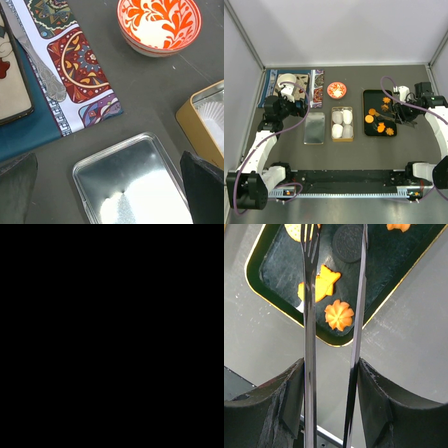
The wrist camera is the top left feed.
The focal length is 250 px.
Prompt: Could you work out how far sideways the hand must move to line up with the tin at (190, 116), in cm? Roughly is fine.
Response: 10 cm right

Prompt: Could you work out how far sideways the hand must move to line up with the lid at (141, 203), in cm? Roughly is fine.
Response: 4 cm right

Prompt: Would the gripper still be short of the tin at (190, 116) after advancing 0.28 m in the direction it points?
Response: No

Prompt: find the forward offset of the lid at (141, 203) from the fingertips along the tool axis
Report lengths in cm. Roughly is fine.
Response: Around 4 cm

